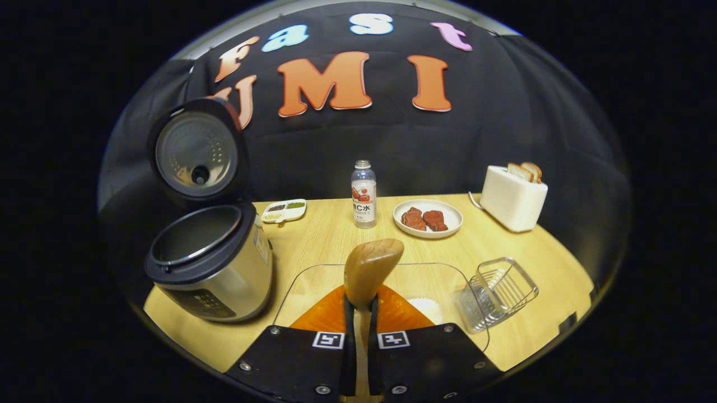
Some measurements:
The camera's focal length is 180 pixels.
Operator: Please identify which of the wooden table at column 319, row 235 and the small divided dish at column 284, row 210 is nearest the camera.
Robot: wooden table
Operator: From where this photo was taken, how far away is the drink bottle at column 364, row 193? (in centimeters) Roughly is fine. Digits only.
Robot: 43
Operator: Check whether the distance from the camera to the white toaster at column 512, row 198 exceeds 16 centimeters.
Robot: Yep
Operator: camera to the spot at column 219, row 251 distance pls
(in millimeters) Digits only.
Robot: 164
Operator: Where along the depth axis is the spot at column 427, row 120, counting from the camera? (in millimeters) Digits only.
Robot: 564
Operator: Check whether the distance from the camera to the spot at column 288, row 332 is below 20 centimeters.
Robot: Yep
